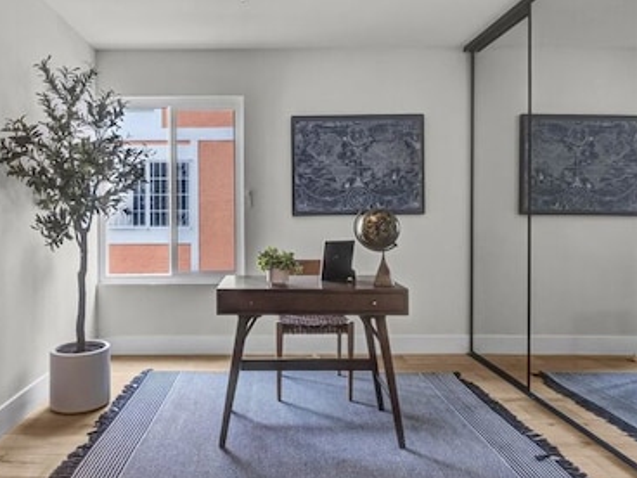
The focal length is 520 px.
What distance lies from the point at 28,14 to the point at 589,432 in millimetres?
3843

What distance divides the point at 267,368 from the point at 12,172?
5.43ft

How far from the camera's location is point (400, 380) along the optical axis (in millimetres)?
3713

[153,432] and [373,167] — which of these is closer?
[153,432]

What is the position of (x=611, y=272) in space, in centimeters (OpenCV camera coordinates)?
(147, 16, 292)

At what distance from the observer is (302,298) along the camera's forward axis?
2581 millimetres

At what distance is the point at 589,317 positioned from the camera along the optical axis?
10.2ft

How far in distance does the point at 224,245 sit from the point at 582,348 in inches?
98.6

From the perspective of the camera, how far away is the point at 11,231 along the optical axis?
107 inches

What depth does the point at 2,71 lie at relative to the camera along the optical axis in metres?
2.55

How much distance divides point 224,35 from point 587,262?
278cm

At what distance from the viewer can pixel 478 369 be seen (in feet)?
13.4

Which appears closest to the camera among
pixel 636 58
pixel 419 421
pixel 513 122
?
pixel 636 58

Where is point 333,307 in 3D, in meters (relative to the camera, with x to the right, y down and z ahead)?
(0.06, 0.32, 2.59)

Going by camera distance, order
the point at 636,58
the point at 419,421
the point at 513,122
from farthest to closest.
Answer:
the point at 513,122, the point at 419,421, the point at 636,58

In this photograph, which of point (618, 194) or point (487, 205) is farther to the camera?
point (487, 205)

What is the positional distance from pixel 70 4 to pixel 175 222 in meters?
1.79

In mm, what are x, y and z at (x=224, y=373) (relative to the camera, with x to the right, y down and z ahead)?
(-688, 945, 3745)

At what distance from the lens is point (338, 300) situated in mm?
2587

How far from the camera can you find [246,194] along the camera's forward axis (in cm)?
417

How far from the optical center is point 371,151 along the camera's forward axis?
14.0 ft

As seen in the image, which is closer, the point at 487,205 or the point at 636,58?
the point at 636,58

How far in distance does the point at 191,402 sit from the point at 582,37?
119 inches
